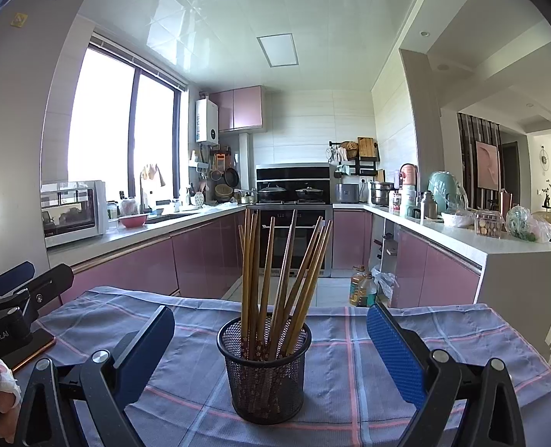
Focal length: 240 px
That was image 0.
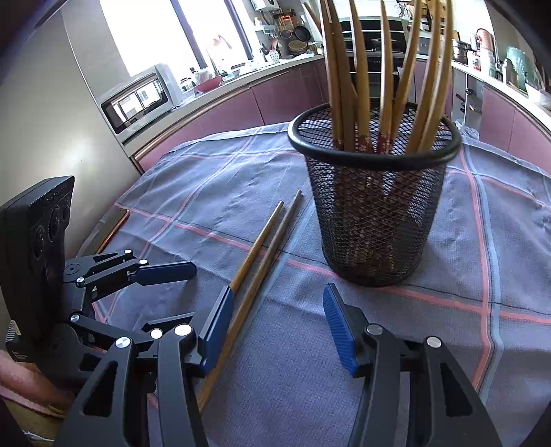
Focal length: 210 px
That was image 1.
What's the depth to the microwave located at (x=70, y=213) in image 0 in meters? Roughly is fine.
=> Approx. 0.7m
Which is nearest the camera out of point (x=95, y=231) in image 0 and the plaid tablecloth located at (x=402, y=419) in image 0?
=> The plaid tablecloth located at (x=402, y=419) in image 0
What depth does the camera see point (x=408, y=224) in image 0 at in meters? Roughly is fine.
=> Approx. 1.0m
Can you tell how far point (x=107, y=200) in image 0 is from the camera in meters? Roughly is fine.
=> Approx. 1.4m
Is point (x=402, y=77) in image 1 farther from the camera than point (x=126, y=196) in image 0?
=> No
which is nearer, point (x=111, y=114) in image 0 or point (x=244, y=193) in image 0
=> Point (x=111, y=114) in image 0
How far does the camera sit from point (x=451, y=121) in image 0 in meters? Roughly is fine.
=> Approx. 2.4m
